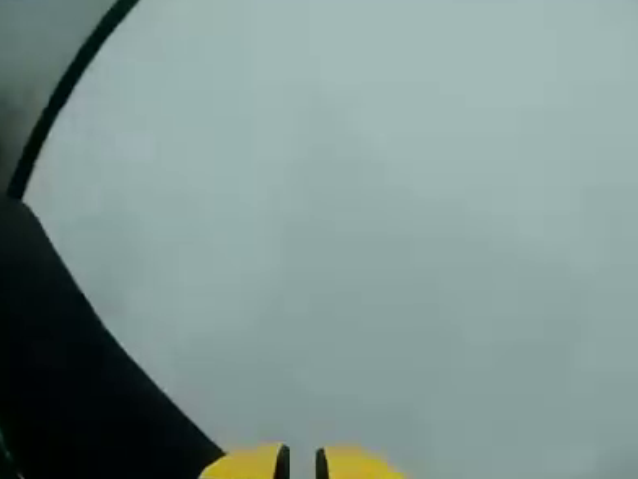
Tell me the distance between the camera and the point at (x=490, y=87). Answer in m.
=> 0.363 m
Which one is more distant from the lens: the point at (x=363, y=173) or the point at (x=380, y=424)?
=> the point at (x=363, y=173)
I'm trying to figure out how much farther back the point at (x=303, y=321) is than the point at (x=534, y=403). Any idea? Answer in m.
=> 0.106 m
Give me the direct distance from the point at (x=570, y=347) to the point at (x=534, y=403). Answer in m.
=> 0.071 m
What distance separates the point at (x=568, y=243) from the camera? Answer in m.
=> 0.302 m
